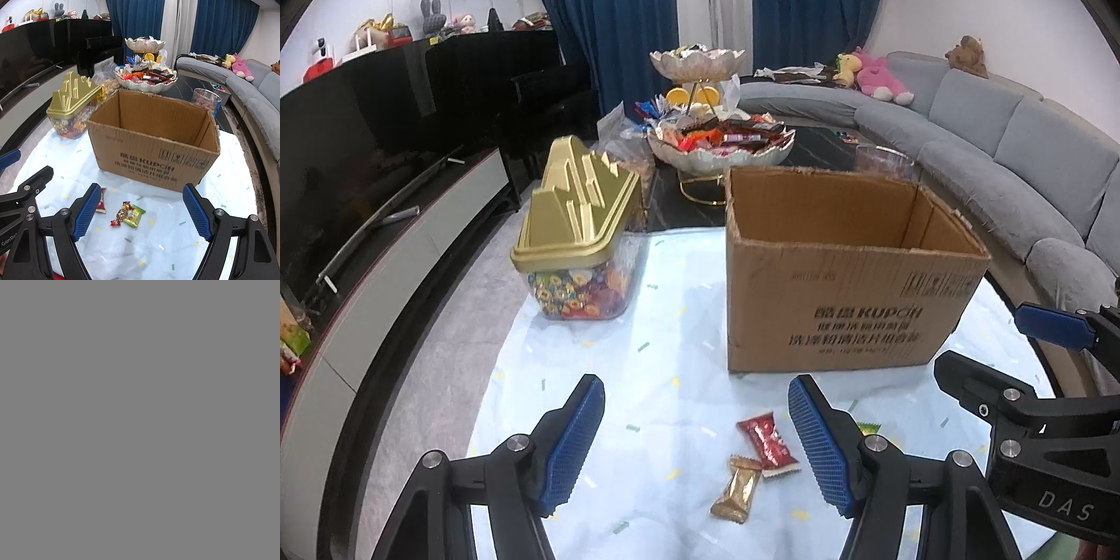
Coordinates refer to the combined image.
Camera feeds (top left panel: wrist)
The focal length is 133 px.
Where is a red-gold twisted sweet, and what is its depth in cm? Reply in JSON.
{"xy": [121, 213], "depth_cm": 23.9}
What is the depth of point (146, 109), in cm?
32.3
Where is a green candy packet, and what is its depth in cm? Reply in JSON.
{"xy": [135, 216], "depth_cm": 24.0}
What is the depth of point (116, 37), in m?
1.71
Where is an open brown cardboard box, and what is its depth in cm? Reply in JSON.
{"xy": [153, 151], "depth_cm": 21.2}
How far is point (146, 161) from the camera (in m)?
0.24
